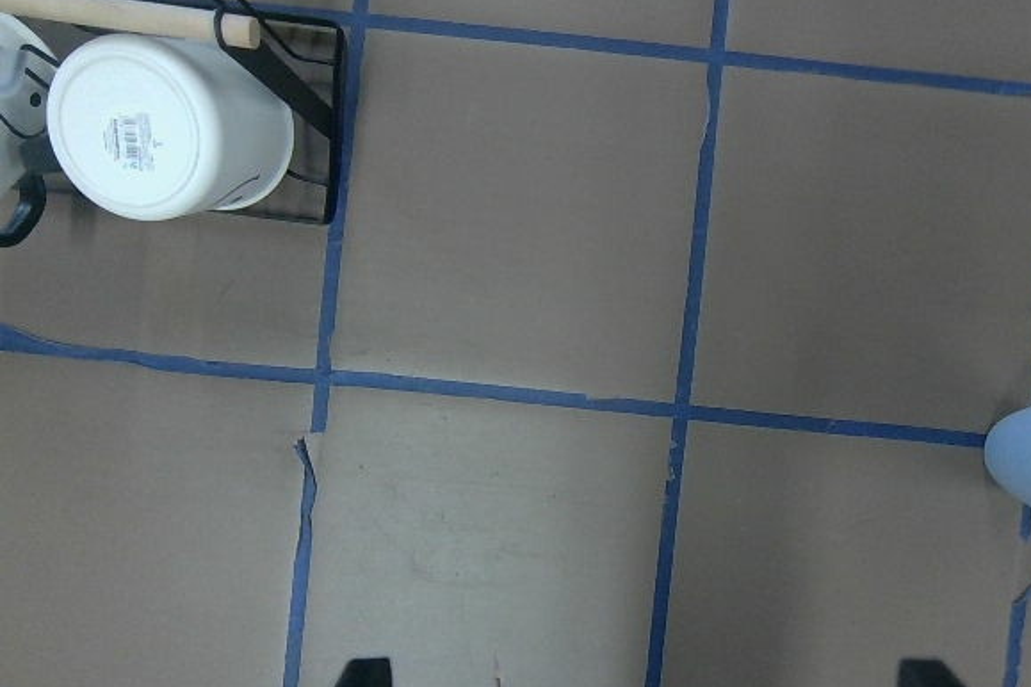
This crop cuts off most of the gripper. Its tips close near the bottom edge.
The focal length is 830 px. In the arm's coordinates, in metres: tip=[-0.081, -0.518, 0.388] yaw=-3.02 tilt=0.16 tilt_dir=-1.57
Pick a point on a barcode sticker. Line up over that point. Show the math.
Barcode sticker: at (129, 139)
Where the gripper would land: (587, 492)
Error right in the image ≈ -0.223 m
Error up in the image ≈ 0.188 m
Image right, in the arm's axes = (cos(yaw), sin(yaw)) = (cos(-3.02), sin(-3.02)) = (-0.993, -0.121)
Image up, in the arm's axes = (-sin(yaw), cos(yaw)) = (0.121, -0.993)
Move = error right × image right + error up × image up = -0.223 × (-0.993, -0.121) + 0.188 × (0.121, -0.993) = (0.244, -0.160) m
Target = tip + move = (-0.081, -0.518) + (0.244, -0.160) = (0.163, -0.678) m
Distance to move = √(0.244² + (-0.160)²) = 0.292 m
Lined up already (within 0.02 m)? 0.292 ≥ 0.02, so no
